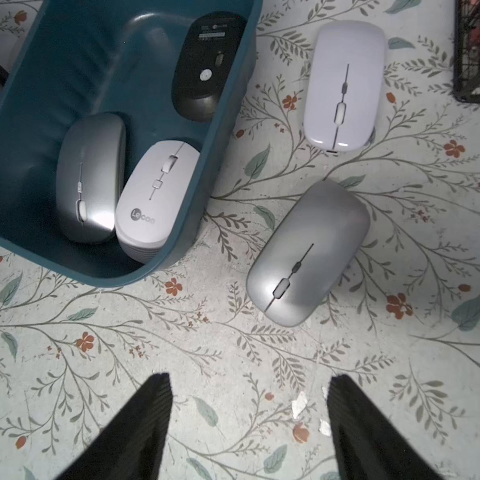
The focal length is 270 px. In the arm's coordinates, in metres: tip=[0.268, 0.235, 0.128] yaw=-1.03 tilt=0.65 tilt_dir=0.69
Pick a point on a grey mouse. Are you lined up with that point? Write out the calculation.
Grey mouse: at (305, 257)
Going straight down, the gripper lands at: (273, 333)
Offset right in the picture ≈ 0.025 m
Offset up in the picture ≈ 0.054 m
Picture right, in the arm's axes = (cos(yaw), sin(yaw)) = (cos(-1.03), sin(-1.03)) = (0.515, -0.857)
Picture up, in the arm's axes = (-sin(yaw), cos(yaw)) = (0.857, 0.515)
Move = offset right * picture right + offset up * picture up = 0.025 * (0.515, -0.857) + 0.054 * (0.857, 0.515) = (0.059, 0.006) m
New position = tip + move = (0.268, 0.235) + (0.059, 0.006) = (0.327, 0.241) m
Distance to move = sqrt(0.059^2 + 0.006^2) = 0.059 m
Lined up (within 0.02 m)? 0.059 >= 0.02, so no
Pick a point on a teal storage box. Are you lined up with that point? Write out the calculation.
Teal storage box: at (99, 55)
Going straight down, the gripper lands at: (273, 333)
Offset right in the picture ≈ -0.156 m
Offset up in the picture ≈ 0.229 m
Picture right, in the arm's axes = (cos(yaw), sin(yaw)) = (cos(-1.03), sin(-1.03)) = (0.515, -0.857)
Picture up, in the arm's axes = (-sin(yaw), cos(yaw)) = (0.857, 0.515)
Move = offset right * picture right + offset up * picture up = -0.156 * (0.515, -0.857) + 0.229 * (0.857, 0.515) = (0.116, 0.252) m
New position = tip + move = (0.268, 0.235) + (0.116, 0.252) = (0.384, 0.487) m
Distance to move = sqrt(0.116^2 + 0.252^2) = 0.277 m
Lined up (within 0.02 m)? 0.277 >= 0.02, so no
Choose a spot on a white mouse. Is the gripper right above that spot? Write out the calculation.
White mouse: at (350, 47)
Going straight down, the gripper lands at: (273, 333)
Offset right in the picture ≈ 0.066 m
Offset up in the picture ≈ 0.212 m
Picture right, in the arm's axes = (cos(yaw), sin(yaw)) = (cos(-1.03), sin(-1.03)) = (0.515, -0.857)
Picture up, in the arm's axes = (-sin(yaw), cos(yaw)) = (0.857, 0.515)
Move = offset right * picture right + offset up * picture up = 0.066 * (0.515, -0.857) + 0.212 * (0.857, 0.515) = (0.216, 0.053) m
New position = tip + move = (0.268, 0.235) + (0.216, 0.053) = (0.484, 0.288) m
Distance to move = sqrt(0.216^2 + 0.053^2) = 0.222 m
Lined up (within 0.02 m)? 0.222 >= 0.02, so no
